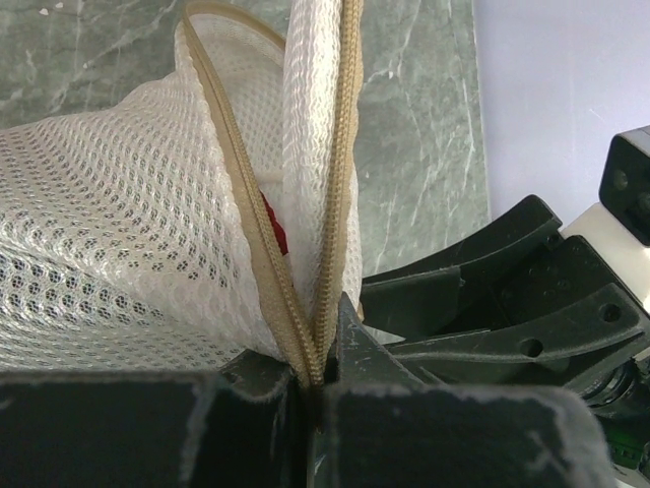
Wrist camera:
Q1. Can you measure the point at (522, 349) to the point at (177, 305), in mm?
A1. 135 mm

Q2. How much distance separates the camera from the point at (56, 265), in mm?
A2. 119 mm

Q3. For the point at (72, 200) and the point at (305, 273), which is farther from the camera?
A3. the point at (72, 200)

